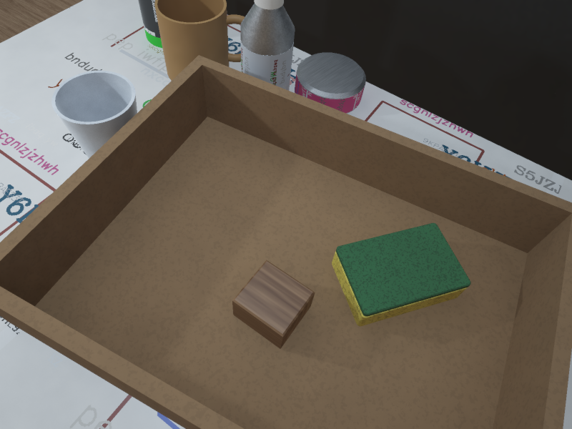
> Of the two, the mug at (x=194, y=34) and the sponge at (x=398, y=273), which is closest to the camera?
The sponge
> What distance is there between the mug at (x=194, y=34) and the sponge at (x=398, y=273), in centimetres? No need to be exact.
33 cm
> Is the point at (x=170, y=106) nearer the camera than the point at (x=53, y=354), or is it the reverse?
The point at (x=53, y=354)
